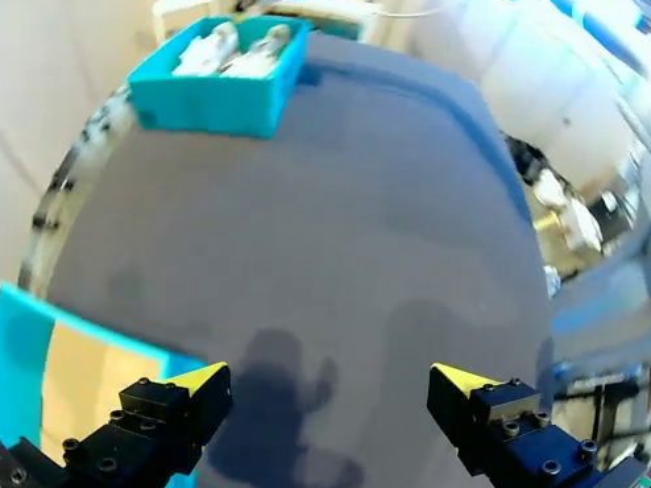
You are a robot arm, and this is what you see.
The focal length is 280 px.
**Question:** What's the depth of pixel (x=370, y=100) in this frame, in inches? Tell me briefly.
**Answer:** Looks like 24.8 in.

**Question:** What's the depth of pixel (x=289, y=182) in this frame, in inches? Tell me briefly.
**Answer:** Looks like 18.3 in.

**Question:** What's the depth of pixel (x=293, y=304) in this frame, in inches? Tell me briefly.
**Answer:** Looks like 14.7 in.

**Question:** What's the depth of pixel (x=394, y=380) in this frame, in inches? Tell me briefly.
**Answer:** Looks like 13.6 in.

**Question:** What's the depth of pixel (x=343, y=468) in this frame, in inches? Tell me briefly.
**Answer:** Looks like 10.9 in.

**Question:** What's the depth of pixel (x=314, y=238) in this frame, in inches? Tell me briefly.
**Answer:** Looks like 16.7 in.

